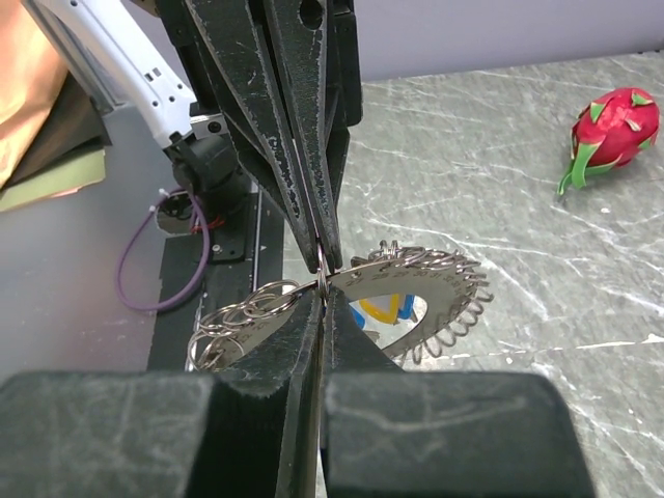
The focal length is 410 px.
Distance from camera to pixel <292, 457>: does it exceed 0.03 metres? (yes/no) Yes
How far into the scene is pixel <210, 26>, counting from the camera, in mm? Approximately 125 millimetres
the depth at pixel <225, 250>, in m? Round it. Approximately 0.55 metres
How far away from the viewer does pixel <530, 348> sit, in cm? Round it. Approximately 45 centimetres
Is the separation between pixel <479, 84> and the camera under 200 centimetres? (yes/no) Yes
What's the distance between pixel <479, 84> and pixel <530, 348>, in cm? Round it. Approximately 46 centimetres
